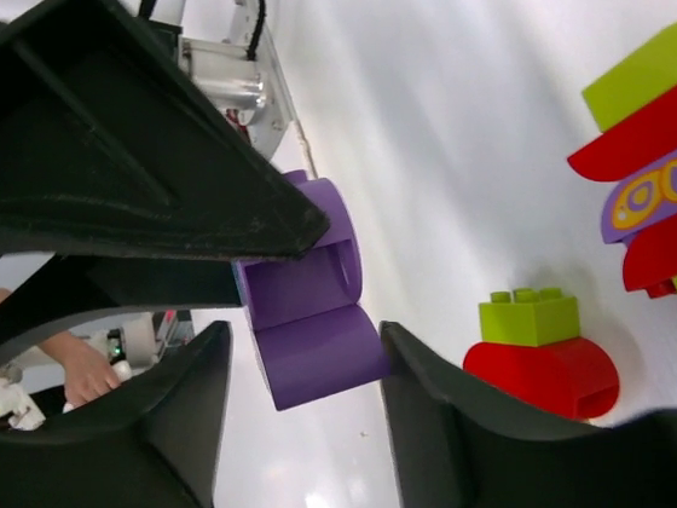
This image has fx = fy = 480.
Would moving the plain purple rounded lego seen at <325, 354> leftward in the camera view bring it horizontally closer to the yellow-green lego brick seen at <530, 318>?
no
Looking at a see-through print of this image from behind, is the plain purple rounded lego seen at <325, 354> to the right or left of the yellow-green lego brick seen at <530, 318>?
right
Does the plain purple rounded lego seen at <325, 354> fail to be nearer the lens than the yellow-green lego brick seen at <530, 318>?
no
